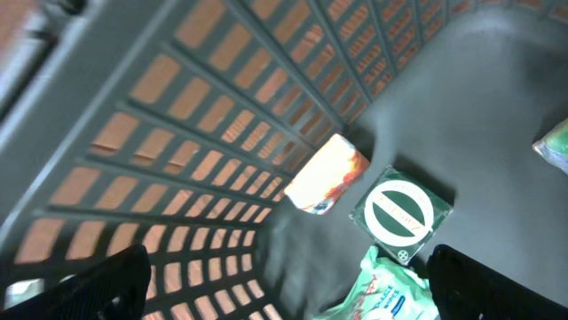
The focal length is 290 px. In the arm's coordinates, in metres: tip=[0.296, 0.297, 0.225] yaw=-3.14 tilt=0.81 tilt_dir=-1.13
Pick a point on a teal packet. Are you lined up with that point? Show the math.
Teal packet: pixel (399, 212)
Where the gripper would land if it went straight down: (367, 247)
Offset right in the image ≈ 0.029 m
Offset up in the image ≈ 0.029 m
Image right, in the arm's axes = (cos(yaw), sin(yaw)) = (cos(-3.14), sin(-3.14)) = (-1.000, -0.002)
Image up, in the arm's axes = (-sin(yaw), cos(yaw)) = (0.002, -1.000)
Move = offset right · image right + offset up · image up = 0.029 · (-1.000, -0.002) + 0.029 · (0.002, -1.000) = (-0.029, -0.029) m
New position = tip + move = (0.296, 0.297) + (-0.029, -0.029) = (0.267, 0.268) m
Length of the move = √((-0.029)² + (-0.029)²) = 0.041 m
Lined up (within 0.02 m)? 0.041 ≥ 0.02, so no
